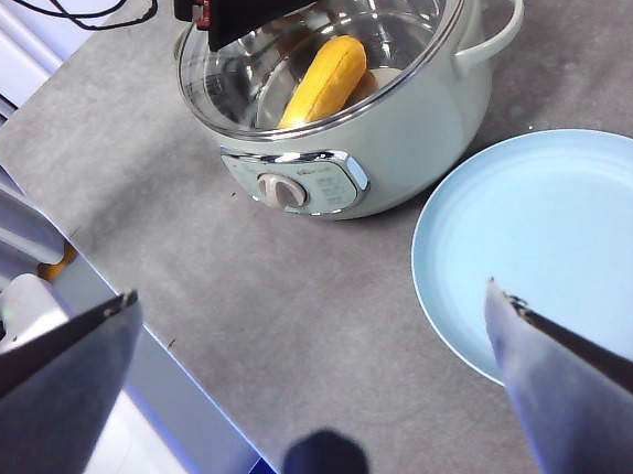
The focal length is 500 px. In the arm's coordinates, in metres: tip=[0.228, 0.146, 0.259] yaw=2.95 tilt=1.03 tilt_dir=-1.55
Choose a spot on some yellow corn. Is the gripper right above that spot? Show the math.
Yellow corn: at (322, 79)
Where the gripper would land: (441, 459)
Gap right in the image ≈ -0.048 m
Gap up in the image ≈ 0.277 m
Image right, in the arm's axes = (cos(yaw), sin(yaw)) = (cos(2.95), sin(2.95)) = (-0.982, 0.190)
Image up, in the arm's axes = (-sin(yaw), cos(yaw)) = (-0.190, -0.982)
Move = gap right × image right + gap up × image up = -0.048 × (-0.982, 0.190) + 0.277 × (-0.190, -0.982) = (-0.005, -0.281) m
Target = tip + move = (0.228, 0.146) + (-0.005, -0.281) = (0.223, -0.135) m
Distance to move = √((-0.005)² + (-0.281)²) = 0.281 m
Lined up (within 0.02 m)? 0.281 ≥ 0.02, so no
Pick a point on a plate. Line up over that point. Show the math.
Plate: at (556, 244)
Where the gripper would land: (441, 459)
Gap right in the image ≈ 0.102 m
Gap up in the image ≈ 0.131 m
Image right, in the arm's axes = (cos(yaw), sin(yaw)) = (cos(2.95), sin(2.95)) = (-0.982, 0.190)
Image up, in the arm's axes = (-sin(yaw), cos(yaw)) = (-0.190, -0.982)
Move = gap right × image right + gap up × image up = 0.102 × (-0.982, 0.190) + 0.131 × (-0.190, -0.982) = (-0.125, -0.109) m
Target = tip + move = (0.228, 0.146) + (-0.125, -0.109) = (0.103, 0.037) m
Distance to move = √((-0.125)² + (-0.109)²) = 0.166 m
Lined up already (within 0.02 m)? 0.166 ≥ 0.02, so no
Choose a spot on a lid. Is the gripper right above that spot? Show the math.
Lid: at (396, 1)
Where the gripper would land: (441, 459)
Gap right in the image ≈ 0.023 m (measured in the arm's xy plane; from this camera angle, the point appears left of the landing spot)
Gap up in the image ≈ 0.344 m
Image right, in the arm's axes = (cos(yaw), sin(yaw)) = (cos(2.95), sin(2.95)) = (-0.982, 0.190)
Image up, in the arm's axes = (-sin(yaw), cos(yaw)) = (-0.190, -0.982)
Move = gap right × image right + gap up × image up = 0.023 × (-0.982, 0.190) + 0.344 × (-0.190, -0.982) = (-0.088, -0.333) m
Target = tip + move = (0.228, 0.146) + (-0.088, -0.333) = (0.140, -0.187) m
Distance to move = √((-0.088)² + (-0.333)²) = 0.344 m
Lined up (within 0.02 m)? 0.344 ≥ 0.02, so no
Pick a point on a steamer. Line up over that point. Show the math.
Steamer: at (419, 132)
Where the gripper would land: (441, 459)
Gap right in the image ≈ 0.025 m (measured in the arm's xy plane; from this camera angle, the point appears left of the landing spot)
Gap up in the image ≈ 0.192 m
Image right, in the arm's axes = (cos(yaw), sin(yaw)) = (cos(2.95), sin(2.95)) = (-0.982, 0.190)
Image up, in the arm's axes = (-sin(yaw), cos(yaw)) = (-0.190, -0.982)
Move = gap right × image right + gap up × image up = 0.025 × (-0.982, 0.190) + 0.192 × (-0.190, -0.982) = (-0.061, -0.184) m
Target = tip + move = (0.228, 0.146) + (-0.061, -0.184) = (0.167, -0.038) m
Distance to move = √((-0.061)² + (-0.184)²) = 0.194 m
Lined up already (within 0.02 m)? 0.194 ≥ 0.02, so no
